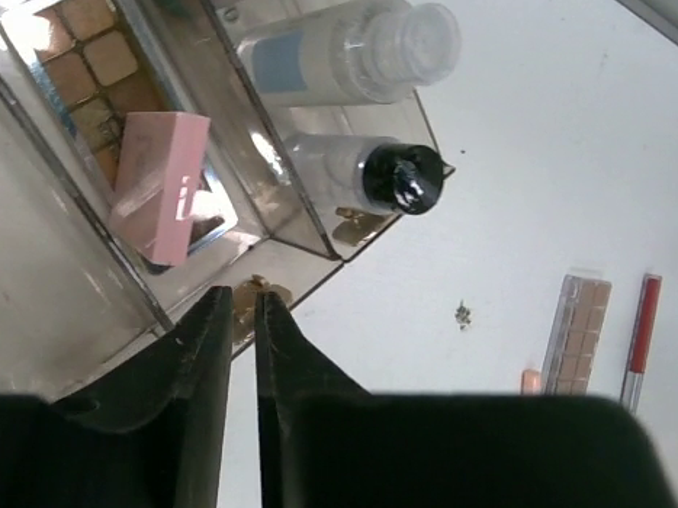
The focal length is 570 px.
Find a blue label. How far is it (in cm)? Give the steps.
Position in the image: (276, 55)
Opposite edges: (276, 37), (281, 92)
Size in the image = sqrt((281 - 276)**2 + (92 - 37)**2) = 55 px
Physical size ~ 2.3 cm
Distance from the camera = focal length * physical size / size in the image = 570 * 2.3 / 55 = 23.8 cm
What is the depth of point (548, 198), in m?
0.424
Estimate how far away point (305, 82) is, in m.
0.229
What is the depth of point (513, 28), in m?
0.376
